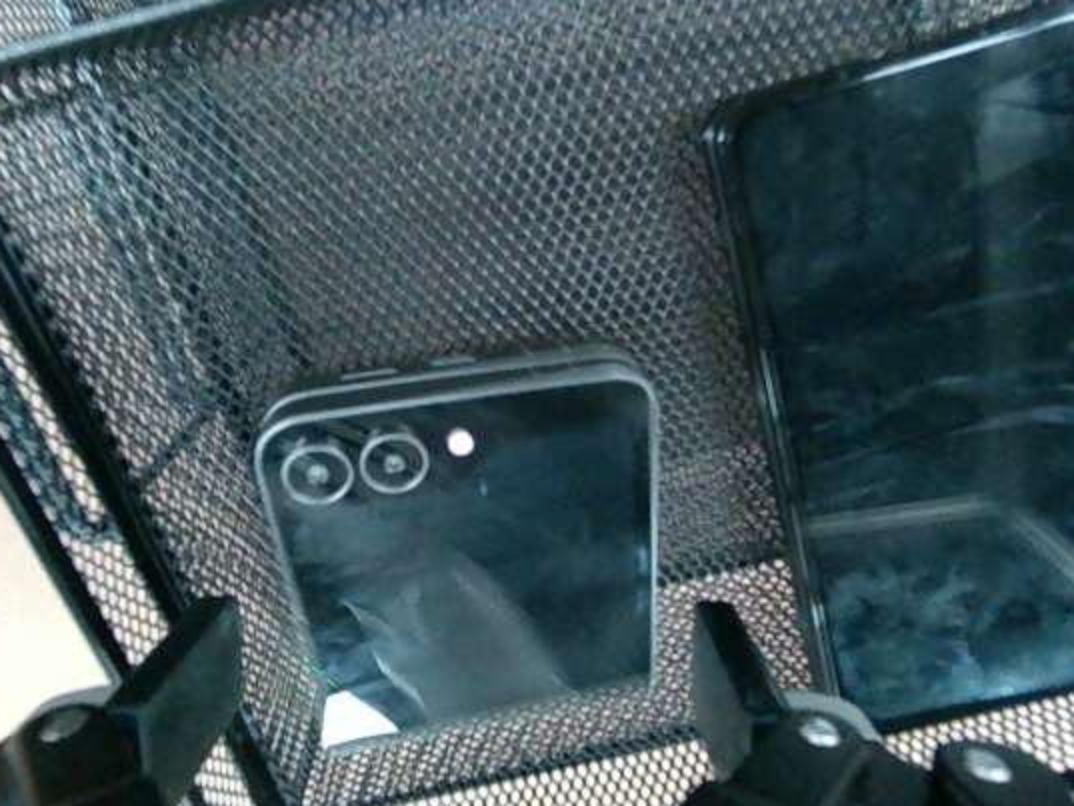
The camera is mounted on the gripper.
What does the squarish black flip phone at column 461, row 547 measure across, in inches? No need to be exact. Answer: 3 in
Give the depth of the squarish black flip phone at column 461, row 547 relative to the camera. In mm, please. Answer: 160 mm
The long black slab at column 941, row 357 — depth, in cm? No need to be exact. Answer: 15 cm
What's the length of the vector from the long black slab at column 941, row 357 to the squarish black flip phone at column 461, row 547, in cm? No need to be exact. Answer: 10 cm
